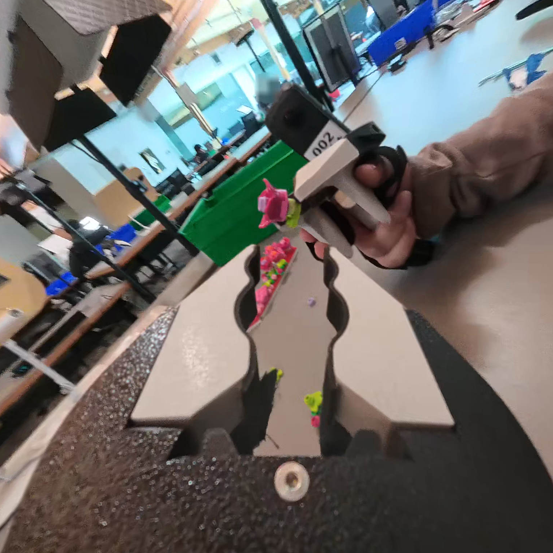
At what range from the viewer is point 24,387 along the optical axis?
134.1 cm

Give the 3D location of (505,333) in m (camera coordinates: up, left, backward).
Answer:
(-0.035, -0.143, -0.175)

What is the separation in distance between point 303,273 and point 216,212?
0.23m

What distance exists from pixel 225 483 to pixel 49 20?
1.882ft

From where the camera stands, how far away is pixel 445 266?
242 millimetres

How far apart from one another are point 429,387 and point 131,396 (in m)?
0.07

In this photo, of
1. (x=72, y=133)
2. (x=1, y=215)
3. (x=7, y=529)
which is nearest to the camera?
(x=7, y=529)

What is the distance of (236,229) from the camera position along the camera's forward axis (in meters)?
0.54

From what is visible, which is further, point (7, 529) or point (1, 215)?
point (1, 215)

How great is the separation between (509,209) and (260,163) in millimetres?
525

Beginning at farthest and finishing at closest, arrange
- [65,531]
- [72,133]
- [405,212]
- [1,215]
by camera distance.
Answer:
[1,215] → [72,133] → [405,212] → [65,531]

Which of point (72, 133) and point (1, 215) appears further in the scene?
point (1, 215)

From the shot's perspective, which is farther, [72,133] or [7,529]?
[72,133]

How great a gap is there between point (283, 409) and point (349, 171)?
18.7 centimetres

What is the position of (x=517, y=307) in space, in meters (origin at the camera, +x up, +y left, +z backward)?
(-0.020, -0.156, -0.181)

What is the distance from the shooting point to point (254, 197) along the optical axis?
0.50m

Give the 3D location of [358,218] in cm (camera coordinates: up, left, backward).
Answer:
(4.7, -6.8, -23.5)

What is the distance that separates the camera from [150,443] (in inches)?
2.35

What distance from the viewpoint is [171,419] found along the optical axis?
64 millimetres

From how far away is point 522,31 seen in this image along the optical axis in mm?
601

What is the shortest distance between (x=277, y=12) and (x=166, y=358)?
161.6 centimetres

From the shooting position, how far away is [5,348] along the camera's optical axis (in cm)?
226.0

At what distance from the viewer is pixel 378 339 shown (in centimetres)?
8.2
